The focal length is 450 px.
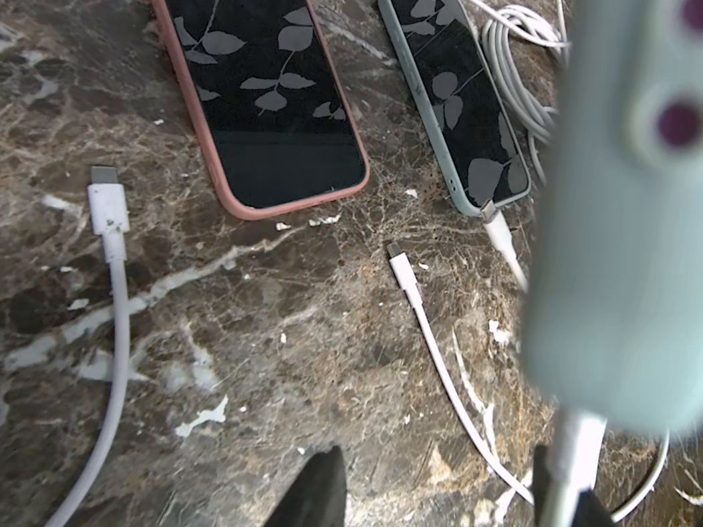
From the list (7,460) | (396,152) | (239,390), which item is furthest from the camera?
(396,152)

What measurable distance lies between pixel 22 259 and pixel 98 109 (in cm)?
5.7

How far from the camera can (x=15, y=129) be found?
0.569 feet

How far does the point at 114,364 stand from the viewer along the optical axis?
0.558 ft

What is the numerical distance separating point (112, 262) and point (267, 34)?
0.120 meters

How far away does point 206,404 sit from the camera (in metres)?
0.183

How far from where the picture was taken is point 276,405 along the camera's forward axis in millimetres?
194

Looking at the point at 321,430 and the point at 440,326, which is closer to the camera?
the point at 321,430

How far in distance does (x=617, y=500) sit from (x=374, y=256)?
22.1cm

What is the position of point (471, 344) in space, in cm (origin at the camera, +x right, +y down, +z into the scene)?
(6.8, 4.2, 24.8)

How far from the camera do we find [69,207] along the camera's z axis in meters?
0.176

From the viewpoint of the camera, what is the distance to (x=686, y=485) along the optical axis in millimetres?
318

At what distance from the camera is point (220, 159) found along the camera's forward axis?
196 millimetres

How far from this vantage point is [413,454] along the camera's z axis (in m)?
0.217

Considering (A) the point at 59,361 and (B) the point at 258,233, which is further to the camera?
(B) the point at 258,233

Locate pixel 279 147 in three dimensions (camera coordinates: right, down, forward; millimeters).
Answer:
(-31, -50, 209)

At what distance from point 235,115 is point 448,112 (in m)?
0.130

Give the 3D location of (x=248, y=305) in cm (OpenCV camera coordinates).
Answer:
(-3.9, 1.5, 19.7)

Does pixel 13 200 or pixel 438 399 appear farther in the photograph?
pixel 438 399

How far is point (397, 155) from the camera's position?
10.06 inches

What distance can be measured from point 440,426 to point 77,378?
0.149 m

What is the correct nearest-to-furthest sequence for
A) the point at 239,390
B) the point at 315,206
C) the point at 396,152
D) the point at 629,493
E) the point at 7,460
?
1. the point at 7,460
2. the point at 239,390
3. the point at 315,206
4. the point at 396,152
5. the point at 629,493

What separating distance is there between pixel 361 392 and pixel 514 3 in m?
0.341
